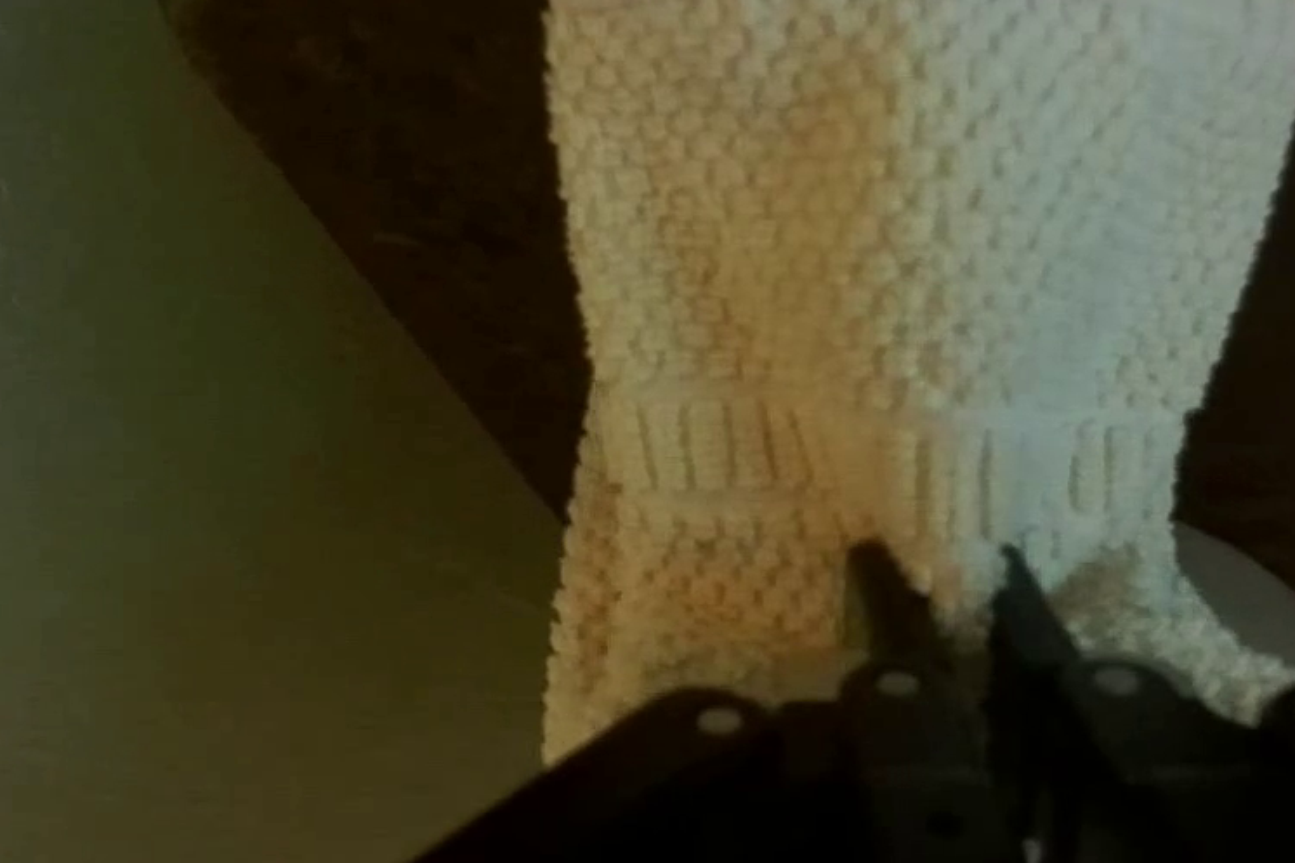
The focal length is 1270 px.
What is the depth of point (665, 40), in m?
0.154
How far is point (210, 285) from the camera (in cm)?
47.3
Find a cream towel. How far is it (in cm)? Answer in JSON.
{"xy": [926, 98], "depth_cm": 14.5}
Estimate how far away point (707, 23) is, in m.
0.151
